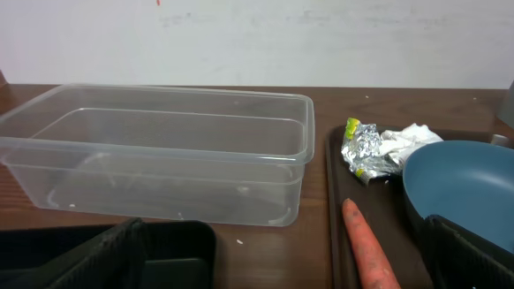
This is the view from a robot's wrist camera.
> If the image were mistakenly rotated 180 degrees, which side of centre would the small orange carrot at 377,277 land on, left or right?
Left.
> Suppose a robot must pull the dark blue bowl at 478,183, not push it, so it ends up further off-centre in the image. Which side of the dark blue bowl at 478,183 should the gripper hold, left or right?
Right.
